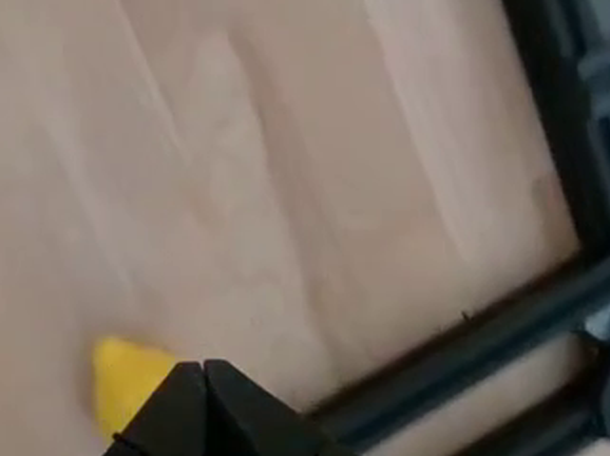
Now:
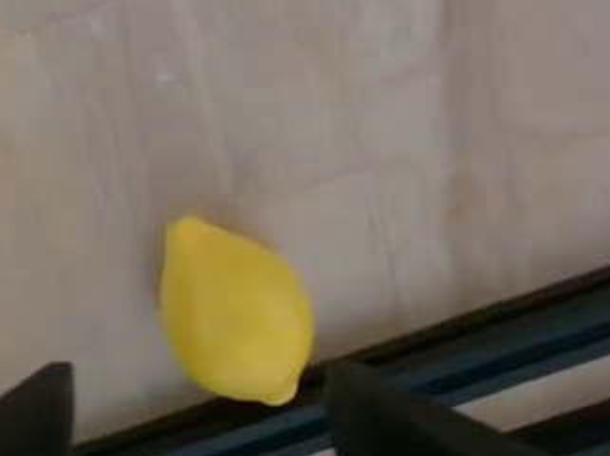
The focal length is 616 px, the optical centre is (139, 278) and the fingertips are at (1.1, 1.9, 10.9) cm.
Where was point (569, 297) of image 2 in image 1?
[419, 360]
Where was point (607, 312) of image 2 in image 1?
[445, 366]
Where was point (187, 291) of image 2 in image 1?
[116, 396]
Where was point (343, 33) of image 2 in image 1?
[203, 185]
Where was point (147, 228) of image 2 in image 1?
[75, 352]
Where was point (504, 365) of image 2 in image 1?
[383, 421]
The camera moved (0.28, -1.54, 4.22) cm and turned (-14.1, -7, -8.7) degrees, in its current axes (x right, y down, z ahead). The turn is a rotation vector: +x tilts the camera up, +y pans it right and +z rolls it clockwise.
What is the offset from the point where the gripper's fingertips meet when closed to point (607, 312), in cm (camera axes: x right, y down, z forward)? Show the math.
Match in image 1: (445, 366)
Lens distortion: small
Without the rotation = (445, 366) rotated by (14.1, 7, 8.7) degrees = (533, 269)
Disparity in x = 533 - 607 = -74 px
Pixels from centre = 533 - 139 = 394 px
Depth = (focal length × move right - pixels from centre × move ahead) / disparity = (616 × 0.28 - 394 × 4.22) / (-74) = (172.48 - 1662.68) / (-74) = -1490.2 / (-74) = 20.1 cm
Right of the camera ≈ 15.5 cm
Down from the camera ≈ 1.1 cm
From the fingertips = (right, down, depth) - fingertips = (15.5, 1.1, 20.1) - (1.1, 1.9, 10.9) = (14.4, -0.8, 9.2) cm
Between the fingers? no
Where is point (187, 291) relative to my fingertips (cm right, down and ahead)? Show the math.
Match in image 1: (116, 396)
Lens distortion: small
Without the rotation = (116, 396) rotated by (14.1, 7, 8.7) degrees = (185, 244)
Disparity in y = 244 - 291 = -47 px
Pixels from centre = 244 - 278 = -34 px
Depth = (focal length × move down - pixels from centre × move ahead) / disparity = (616 × (-1.54) - (-34) × 4.22) / (-47) = (-948.64 - (-143.48)) / (-47) = -805.16 / (-47) = 17.1 cm
Right of the camera = (x - centre x) × depth / focal length = (187 - 139) × 17.1 / 616 = 1.3 cm
Down from the camera = (y - centre y) × depth / focal length = (291 - 278) × 17.1 / 616 = 0.4 cm
From the fingertips = (right, down, depth) - fingertips = (1.3, 0.4, 17.1) - (1.1, 1.9, 10.9) = (0.2, -1.5, 6.2) cm
Between the fingers? no
